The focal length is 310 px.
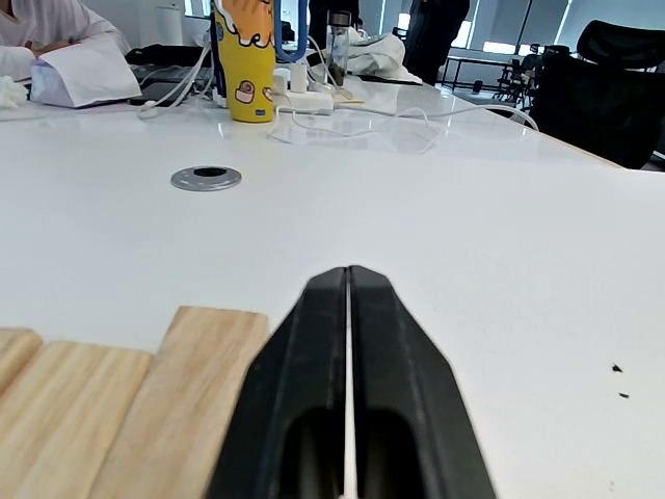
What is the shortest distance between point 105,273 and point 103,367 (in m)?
0.09

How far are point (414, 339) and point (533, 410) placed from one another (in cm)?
9.2

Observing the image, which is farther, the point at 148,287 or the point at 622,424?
the point at 148,287

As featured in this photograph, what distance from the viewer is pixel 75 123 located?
41.8 cm

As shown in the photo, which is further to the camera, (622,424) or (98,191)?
(98,191)

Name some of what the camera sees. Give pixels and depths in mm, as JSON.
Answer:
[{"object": "outermost leg", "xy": [177, 401], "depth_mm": 92}]

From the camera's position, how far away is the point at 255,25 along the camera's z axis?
1.405ft

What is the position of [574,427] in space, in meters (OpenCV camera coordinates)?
(0.088, 0.061, 0.117)

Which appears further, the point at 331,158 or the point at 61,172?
the point at 331,158

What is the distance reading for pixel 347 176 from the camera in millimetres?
323

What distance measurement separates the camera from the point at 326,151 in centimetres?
39.4

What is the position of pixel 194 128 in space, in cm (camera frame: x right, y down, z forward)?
(-20.0, -18.8, 43.9)

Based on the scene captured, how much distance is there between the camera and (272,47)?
0.46 m

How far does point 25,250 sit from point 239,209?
12.6cm

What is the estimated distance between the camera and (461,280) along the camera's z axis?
7.48 inches

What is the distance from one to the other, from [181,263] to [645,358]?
0.24 m

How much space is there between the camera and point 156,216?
0.22 meters

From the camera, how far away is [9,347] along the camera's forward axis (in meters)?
0.10
